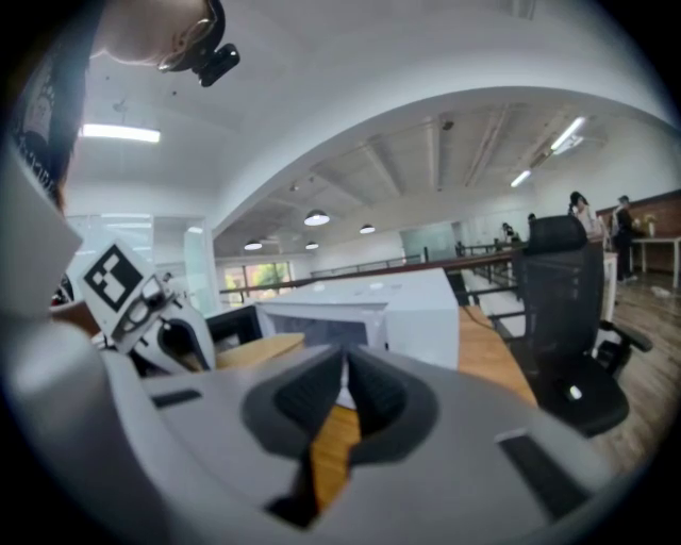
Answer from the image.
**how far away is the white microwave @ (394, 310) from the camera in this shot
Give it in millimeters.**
Around 175 mm.

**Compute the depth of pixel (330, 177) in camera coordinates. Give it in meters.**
The camera is 3.610 m from pixel (330, 177).

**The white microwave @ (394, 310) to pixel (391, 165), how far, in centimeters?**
That's roughly 440.9 cm.

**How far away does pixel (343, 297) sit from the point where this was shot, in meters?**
Its depth is about 0.275 m.

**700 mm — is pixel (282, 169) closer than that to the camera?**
No.

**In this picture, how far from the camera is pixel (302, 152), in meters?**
Approximately 1.253 m.

